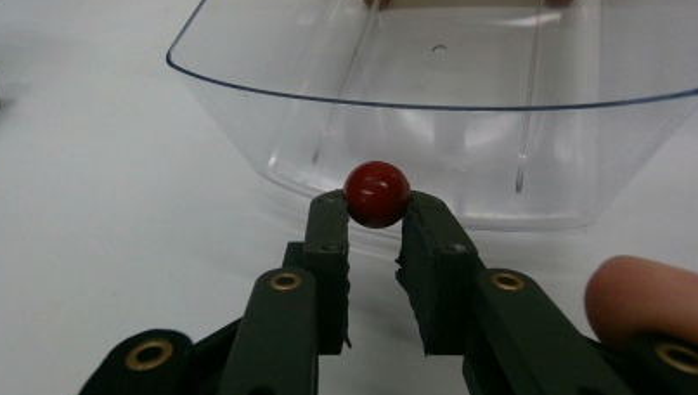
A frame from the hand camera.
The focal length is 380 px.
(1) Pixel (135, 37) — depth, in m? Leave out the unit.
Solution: 0.262
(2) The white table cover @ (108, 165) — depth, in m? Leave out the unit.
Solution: 0.195
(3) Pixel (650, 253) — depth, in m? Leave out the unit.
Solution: 0.119
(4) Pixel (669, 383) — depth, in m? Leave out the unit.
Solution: 0.050
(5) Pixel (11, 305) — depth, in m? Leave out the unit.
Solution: 0.160
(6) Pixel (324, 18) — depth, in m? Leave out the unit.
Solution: 0.222
